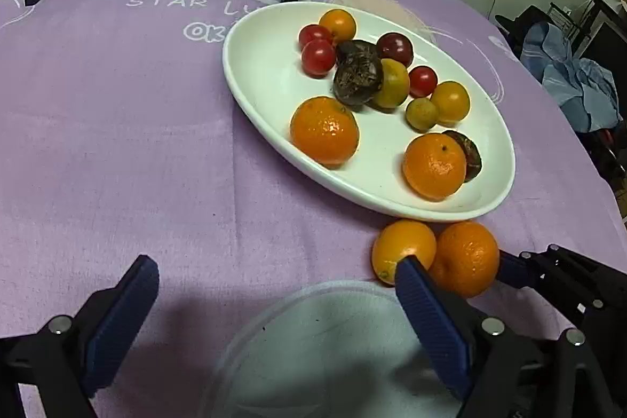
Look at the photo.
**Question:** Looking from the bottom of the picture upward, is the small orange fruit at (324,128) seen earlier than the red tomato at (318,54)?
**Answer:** yes

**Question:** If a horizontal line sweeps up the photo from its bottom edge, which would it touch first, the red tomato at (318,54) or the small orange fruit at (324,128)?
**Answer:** the small orange fruit

